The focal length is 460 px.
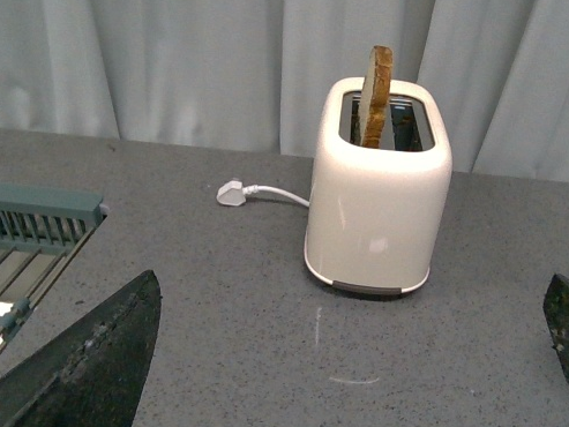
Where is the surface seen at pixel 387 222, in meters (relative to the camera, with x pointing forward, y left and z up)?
(0.419, -0.094, -0.008)

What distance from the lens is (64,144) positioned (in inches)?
29.87

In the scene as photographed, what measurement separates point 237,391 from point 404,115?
340mm

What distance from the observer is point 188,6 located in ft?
2.096

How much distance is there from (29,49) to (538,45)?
73.4cm

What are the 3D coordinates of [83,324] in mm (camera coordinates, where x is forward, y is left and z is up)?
(81, 34, -19)

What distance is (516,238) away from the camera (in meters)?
0.578

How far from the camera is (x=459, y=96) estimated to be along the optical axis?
0.632 meters

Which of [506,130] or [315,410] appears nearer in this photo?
[315,410]

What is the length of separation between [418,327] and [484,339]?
6.4 cm

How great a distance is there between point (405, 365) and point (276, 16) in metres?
0.481

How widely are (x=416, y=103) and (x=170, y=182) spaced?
14.16 inches

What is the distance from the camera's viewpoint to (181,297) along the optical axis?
0.483 m

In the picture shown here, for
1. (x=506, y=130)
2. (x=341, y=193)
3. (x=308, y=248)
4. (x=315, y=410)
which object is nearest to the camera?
(x=315, y=410)

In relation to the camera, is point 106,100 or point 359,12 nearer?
point 359,12

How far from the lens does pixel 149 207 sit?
2.024 feet

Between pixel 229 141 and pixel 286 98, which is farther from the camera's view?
pixel 229 141

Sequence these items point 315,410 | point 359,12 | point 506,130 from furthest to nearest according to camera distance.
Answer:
point 506,130, point 359,12, point 315,410

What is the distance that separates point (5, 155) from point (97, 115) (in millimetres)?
149

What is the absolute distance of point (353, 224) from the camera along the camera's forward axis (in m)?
0.427

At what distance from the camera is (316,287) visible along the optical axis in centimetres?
49.7

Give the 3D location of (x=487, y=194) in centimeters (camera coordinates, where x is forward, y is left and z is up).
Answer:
(66.4, -30.0, 2.8)

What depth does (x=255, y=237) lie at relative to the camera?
566mm
